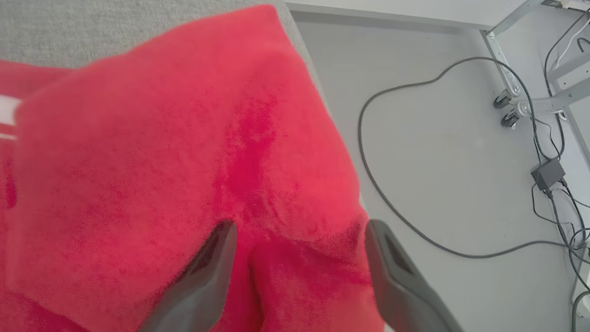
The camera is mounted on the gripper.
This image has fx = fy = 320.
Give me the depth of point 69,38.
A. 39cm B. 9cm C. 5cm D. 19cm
D. 19cm
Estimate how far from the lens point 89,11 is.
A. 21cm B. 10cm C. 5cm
A. 21cm
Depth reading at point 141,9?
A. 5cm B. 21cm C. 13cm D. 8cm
B. 21cm
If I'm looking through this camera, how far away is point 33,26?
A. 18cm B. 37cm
A. 18cm
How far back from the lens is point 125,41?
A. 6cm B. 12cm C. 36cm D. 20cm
D. 20cm
